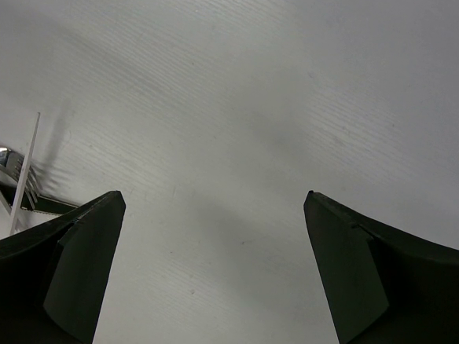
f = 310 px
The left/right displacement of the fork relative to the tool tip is 0.182 m to the left.
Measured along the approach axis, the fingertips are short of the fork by 0.090 m.
